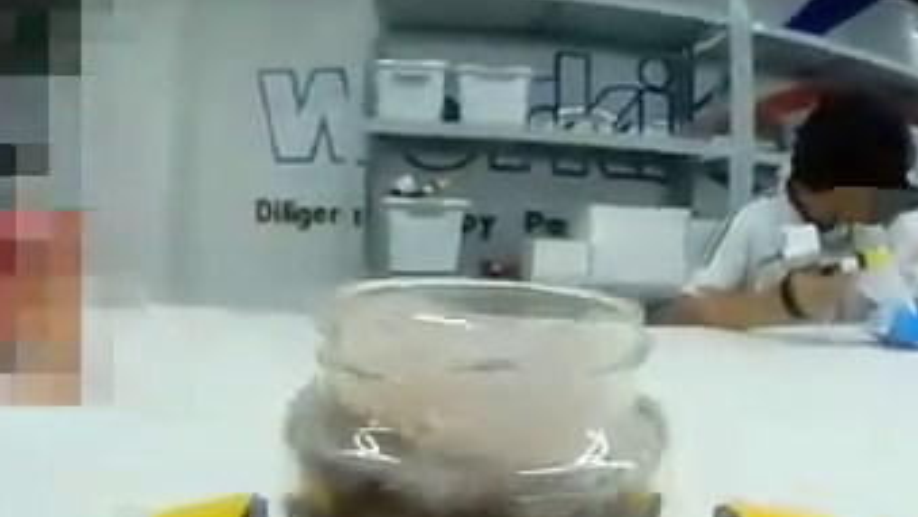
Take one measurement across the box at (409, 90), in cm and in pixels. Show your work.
Real size ≈ 26.5 cm
Endpoints: (375, 90), (445, 90)
Size in pixels = 445 − 375 = 70 px
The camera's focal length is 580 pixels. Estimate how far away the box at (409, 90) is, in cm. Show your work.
Distance from the camera = focal length × real size ÷ size in pixels = 580 × 26.5 ÷ 70 = 219.6 cm
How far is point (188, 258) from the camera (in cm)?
260.6
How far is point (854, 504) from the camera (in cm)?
30.9
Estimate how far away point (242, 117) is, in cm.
259.1
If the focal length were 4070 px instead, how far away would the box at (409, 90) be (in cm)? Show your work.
Distance from the camera = focal length × real size ÷ size in pixels = 4070 × 26.5 ÷ 70 = 1540.8 cm
